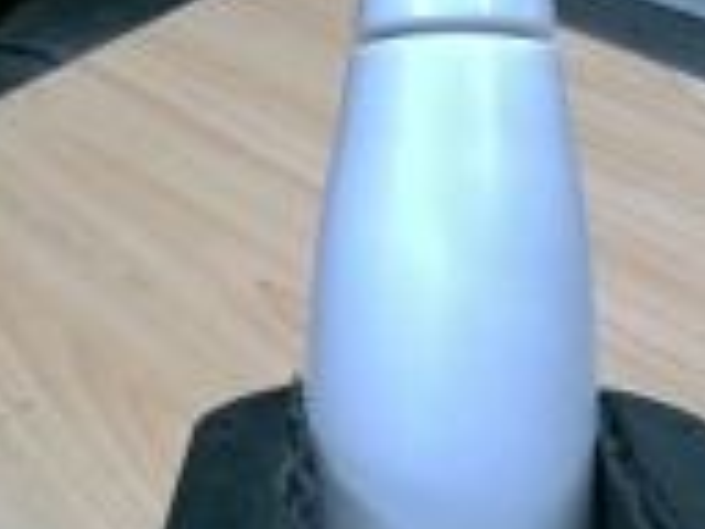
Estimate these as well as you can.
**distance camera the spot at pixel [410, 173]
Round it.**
About 9 cm.

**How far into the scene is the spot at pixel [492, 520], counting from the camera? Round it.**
About 9 cm.

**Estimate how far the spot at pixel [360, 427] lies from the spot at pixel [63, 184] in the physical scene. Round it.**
About 33 cm.

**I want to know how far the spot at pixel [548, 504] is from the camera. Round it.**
About 9 cm.

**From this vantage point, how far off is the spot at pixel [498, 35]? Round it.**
About 10 cm.

